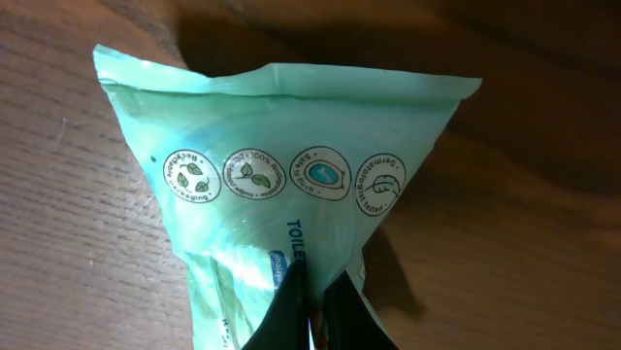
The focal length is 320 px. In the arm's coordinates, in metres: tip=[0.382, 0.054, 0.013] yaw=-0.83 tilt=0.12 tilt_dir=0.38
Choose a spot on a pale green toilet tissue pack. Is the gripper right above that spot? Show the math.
Pale green toilet tissue pack: pixel (281, 149)
Where the gripper would land: (304, 244)
Gap right in the image ~ -0.007 m
Gap up in the image ~ 0.043 m
Image right, in the arm's axes = (cos(yaw), sin(yaw)) = (cos(-0.83), sin(-0.83)) = (0.675, -0.738)
Image up, in the arm's axes = (-sin(yaw), cos(yaw)) = (0.738, 0.675)
Move = gap right * image right + gap up * image up = -0.007 * (0.675, -0.738) + 0.043 * (0.738, 0.675) = (0.027, 0.034) m
Target = tip + move = (0.382, 0.054) + (0.027, 0.034) = (0.409, 0.088) m
Length of the move = sqrt(0.027**2 + 0.034**2) = 0.043 m
Lined up (within 0.02 m)? 0.043 >= 0.02, so no
